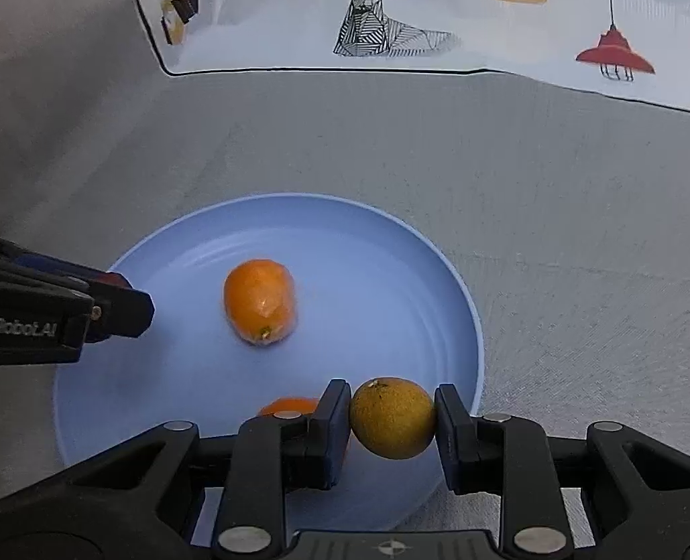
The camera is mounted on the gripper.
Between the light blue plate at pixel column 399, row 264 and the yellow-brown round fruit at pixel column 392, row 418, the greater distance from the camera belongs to the light blue plate.
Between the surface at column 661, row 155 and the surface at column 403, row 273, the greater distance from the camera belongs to the surface at column 661, row 155.
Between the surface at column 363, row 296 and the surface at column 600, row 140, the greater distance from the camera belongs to the surface at column 600, row 140.
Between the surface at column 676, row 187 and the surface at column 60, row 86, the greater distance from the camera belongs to the surface at column 60, row 86.
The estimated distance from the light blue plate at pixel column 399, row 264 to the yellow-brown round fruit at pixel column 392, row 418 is 0.129 metres.
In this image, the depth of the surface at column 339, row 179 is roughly 0.316 metres.
